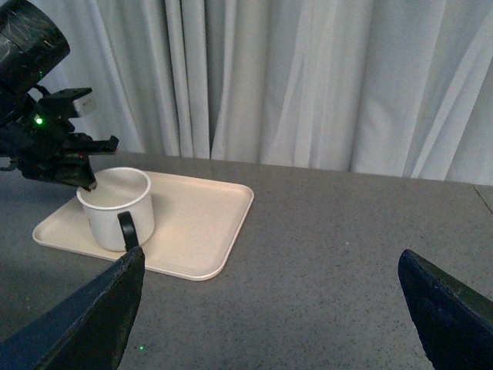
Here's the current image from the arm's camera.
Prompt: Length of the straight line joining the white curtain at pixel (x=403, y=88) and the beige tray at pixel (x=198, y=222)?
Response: ~39.9 centimetres

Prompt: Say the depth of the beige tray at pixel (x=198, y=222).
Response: ~49.8 centimetres

